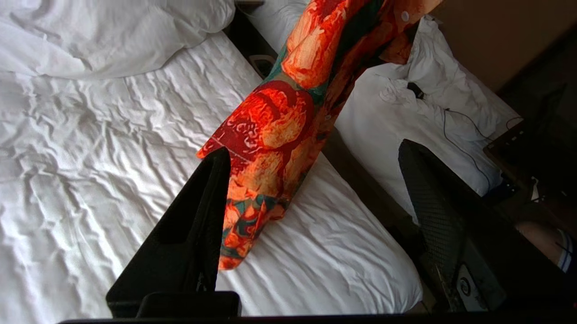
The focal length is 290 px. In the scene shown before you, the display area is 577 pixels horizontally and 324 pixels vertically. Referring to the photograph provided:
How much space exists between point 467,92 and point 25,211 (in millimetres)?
1734

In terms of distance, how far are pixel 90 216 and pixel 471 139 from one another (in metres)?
1.508

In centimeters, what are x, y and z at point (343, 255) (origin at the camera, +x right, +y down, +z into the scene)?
(15.0, 24.4, 77.4)

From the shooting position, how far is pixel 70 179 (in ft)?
2.176

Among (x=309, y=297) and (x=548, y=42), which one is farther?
(x=548, y=42)

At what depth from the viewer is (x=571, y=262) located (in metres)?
1.043

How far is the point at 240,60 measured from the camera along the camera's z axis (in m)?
1.145

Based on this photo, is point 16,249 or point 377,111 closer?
point 16,249

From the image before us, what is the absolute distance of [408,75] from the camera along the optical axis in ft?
4.738

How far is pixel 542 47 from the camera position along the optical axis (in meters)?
2.254

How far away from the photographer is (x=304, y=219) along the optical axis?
2.615 feet

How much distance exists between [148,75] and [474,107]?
4.718 feet

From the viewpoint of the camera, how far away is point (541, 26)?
216.1 cm

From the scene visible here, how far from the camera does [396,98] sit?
137.1cm

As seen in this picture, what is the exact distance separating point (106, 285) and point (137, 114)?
0.477m

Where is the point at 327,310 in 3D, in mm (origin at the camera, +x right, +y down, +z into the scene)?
(94, 343, 674)

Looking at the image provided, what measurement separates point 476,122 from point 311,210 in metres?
1.066

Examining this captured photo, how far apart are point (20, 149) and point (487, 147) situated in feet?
4.641

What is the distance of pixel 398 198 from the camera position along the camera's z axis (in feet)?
4.619

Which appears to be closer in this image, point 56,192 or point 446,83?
point 56,192

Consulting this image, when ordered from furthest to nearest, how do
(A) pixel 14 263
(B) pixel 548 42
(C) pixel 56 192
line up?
(B) pixel 548 42 → (C) pixel 56 192 → (A) pixel 14 263

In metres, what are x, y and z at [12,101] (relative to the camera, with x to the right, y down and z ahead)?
(-0.690, -0.159, 0.722)

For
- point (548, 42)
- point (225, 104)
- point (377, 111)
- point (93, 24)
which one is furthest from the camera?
point (548, 42)
